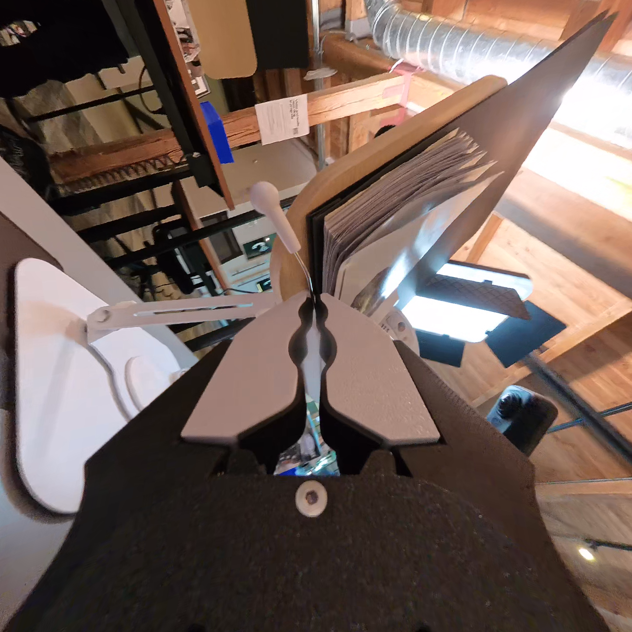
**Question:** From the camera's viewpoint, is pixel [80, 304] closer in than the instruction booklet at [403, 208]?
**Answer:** Nope.

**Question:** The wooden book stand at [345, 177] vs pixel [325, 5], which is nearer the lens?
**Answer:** The wooden book stand at [345, 177].

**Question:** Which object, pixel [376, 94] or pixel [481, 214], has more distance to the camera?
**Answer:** Pixel [376, 94].

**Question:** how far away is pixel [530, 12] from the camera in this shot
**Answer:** 73.7 inches.

